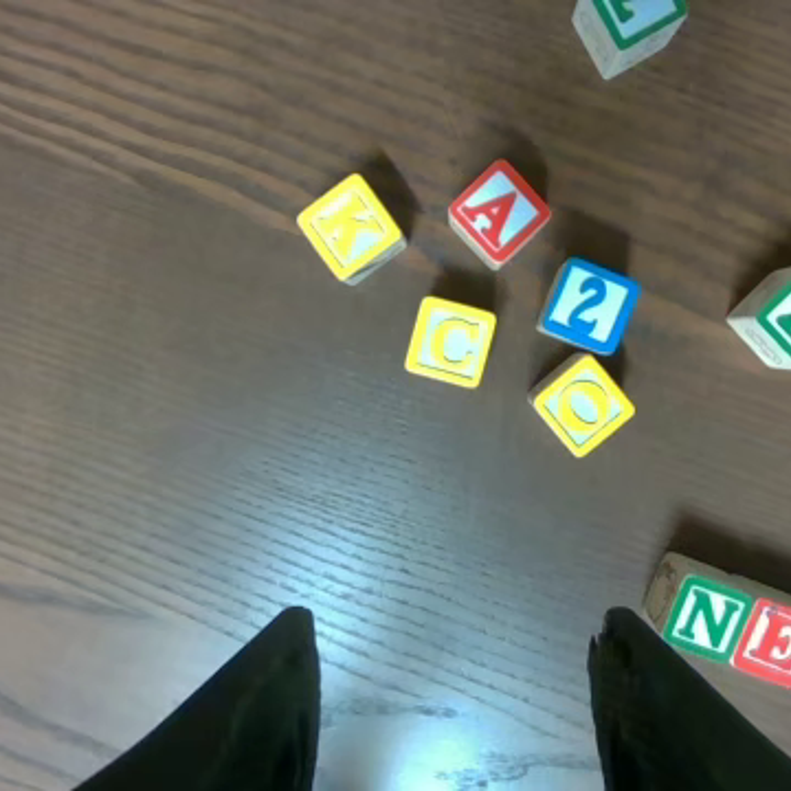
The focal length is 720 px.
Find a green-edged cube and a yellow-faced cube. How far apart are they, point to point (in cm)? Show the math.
Green-edged cube: pixel (611, 36), depth ≈ 26.4 cm
Yellow-faced cube: pixel (583, 405), depth ≈ 27.6 cm
Difference in the image plane ≈ 13.8 cm
Depth difference = 27.6 - 26.4 = 1.2 cm
Total distance = sqrt(difference in the image plane^2 + depth difference^2) = sqrt(13.8^2 + 1.2^2) = 13.9 cm
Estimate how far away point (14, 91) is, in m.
0.298
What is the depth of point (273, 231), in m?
0.302
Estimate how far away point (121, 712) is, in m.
0.322
